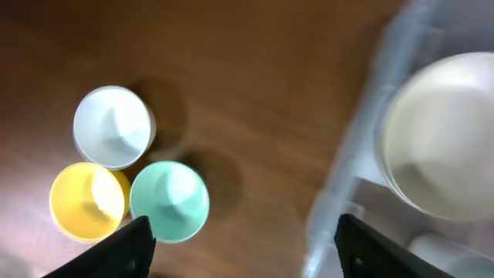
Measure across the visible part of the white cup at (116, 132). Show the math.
Physical span ≈ 11.6 cm
Opposite edges: (83, 99), (140, 156)
Apparent span = √((140 − 83)² + (156 − 99)²) = 81 px
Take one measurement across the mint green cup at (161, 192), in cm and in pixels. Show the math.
Physical span ≈ 12.5 cm
Opposite edges: (140, 172), (200, 228)
Apparent span = √((200 − 140)² + (228 − 172)²) = 82 px
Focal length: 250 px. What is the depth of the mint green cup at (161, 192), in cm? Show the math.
Depth = focal length × physical span ÷ apparent span = 250 × 12.5 ÷ 82 = 38.1 cm
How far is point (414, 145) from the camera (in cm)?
36.6
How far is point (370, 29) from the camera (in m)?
0.373
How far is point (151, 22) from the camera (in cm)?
40.4
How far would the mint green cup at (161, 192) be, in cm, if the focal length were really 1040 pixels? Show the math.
Depth = focal length × physical span ÷ apparent span = 1040 × 12.5 ÷ 82 = 158.5 cm
